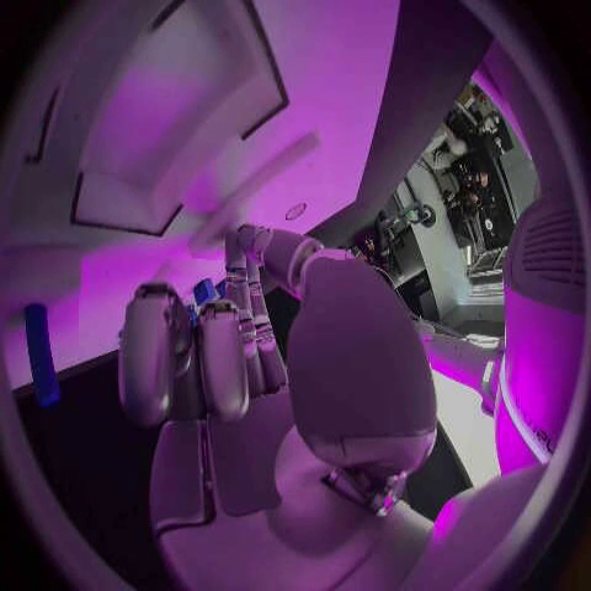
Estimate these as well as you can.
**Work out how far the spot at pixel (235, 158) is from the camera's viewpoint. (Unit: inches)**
about 2.7 inches

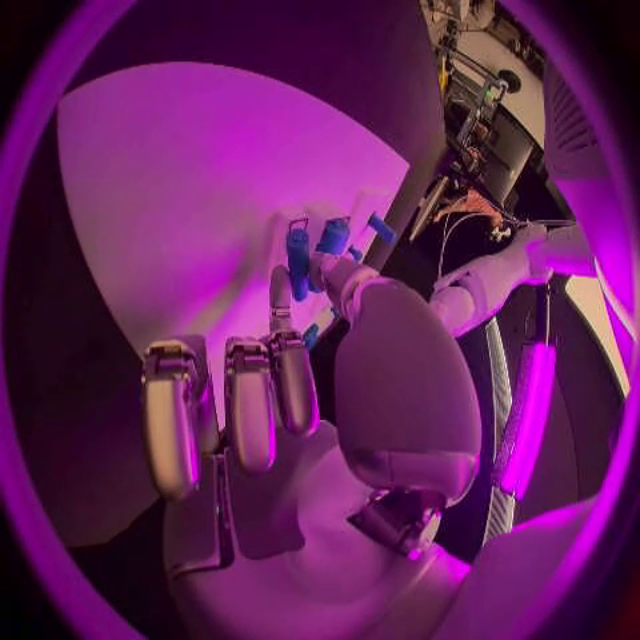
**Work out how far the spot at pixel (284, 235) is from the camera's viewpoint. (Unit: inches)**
about 4.7 inches

